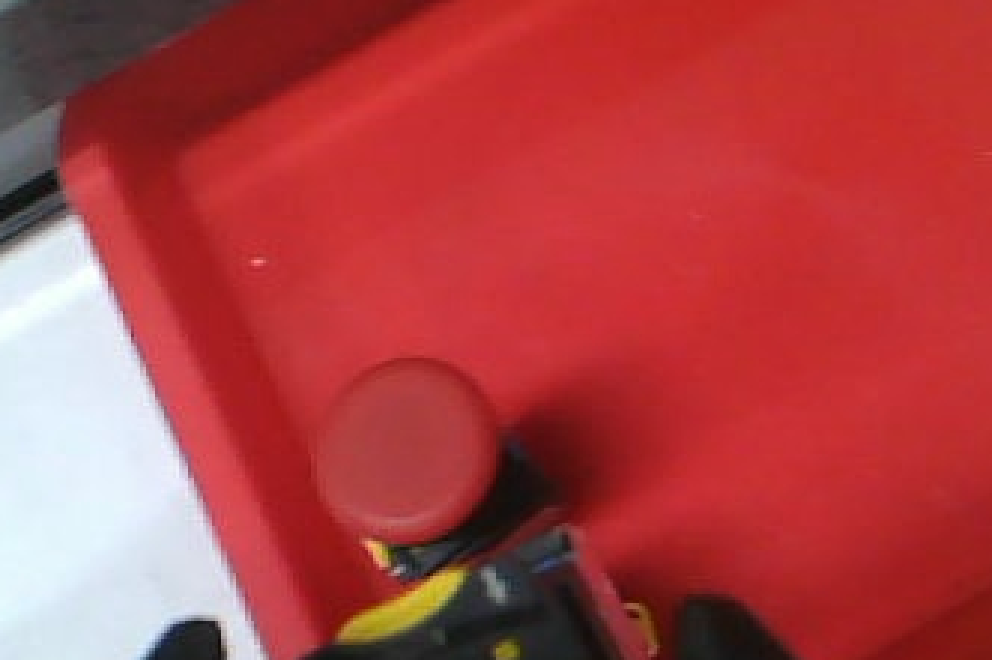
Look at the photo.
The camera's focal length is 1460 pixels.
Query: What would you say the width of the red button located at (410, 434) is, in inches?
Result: About 1.5 in
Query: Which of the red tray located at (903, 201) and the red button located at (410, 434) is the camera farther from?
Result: The red tray
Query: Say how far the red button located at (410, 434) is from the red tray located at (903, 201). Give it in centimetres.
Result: About 15.0 cm
